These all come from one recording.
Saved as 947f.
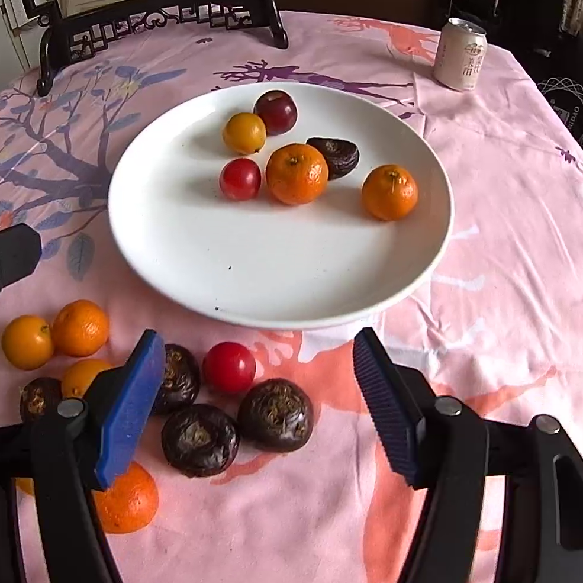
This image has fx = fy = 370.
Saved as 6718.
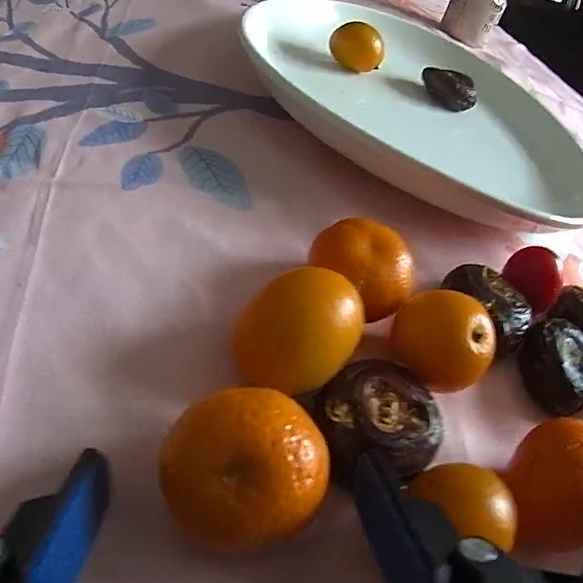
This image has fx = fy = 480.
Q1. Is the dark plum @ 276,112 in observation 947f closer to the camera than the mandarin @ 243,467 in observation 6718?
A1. no

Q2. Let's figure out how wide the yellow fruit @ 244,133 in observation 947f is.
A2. 3.7 cm

